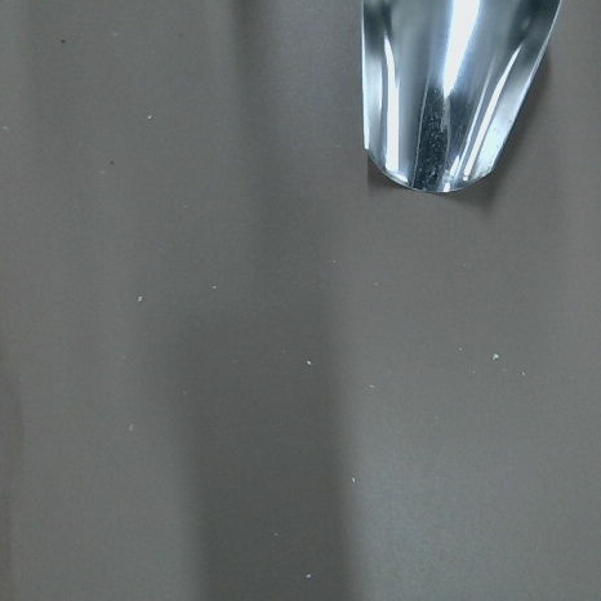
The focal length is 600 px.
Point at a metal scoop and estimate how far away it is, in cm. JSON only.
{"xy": [453, 49], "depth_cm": 30.3}
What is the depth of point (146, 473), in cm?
34.1
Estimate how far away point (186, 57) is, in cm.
33.8
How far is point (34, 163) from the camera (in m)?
0.34
